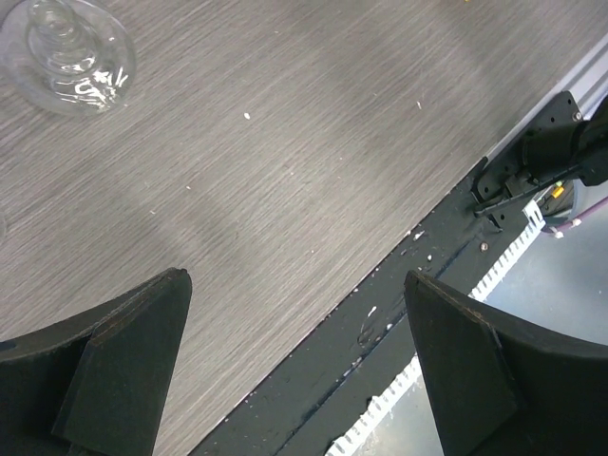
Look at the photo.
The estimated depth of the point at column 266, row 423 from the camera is 339 mm.
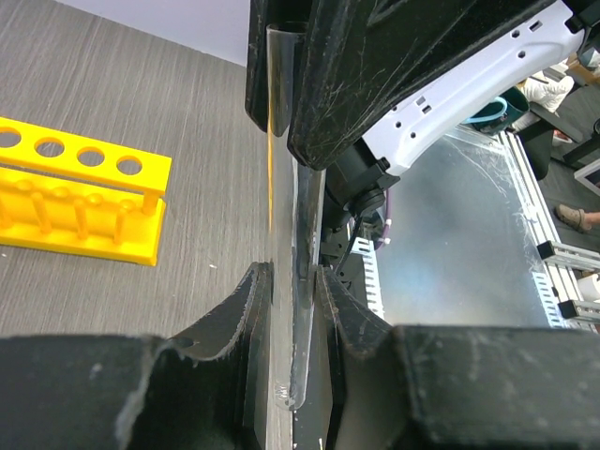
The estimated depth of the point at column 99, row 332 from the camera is 342 mm.
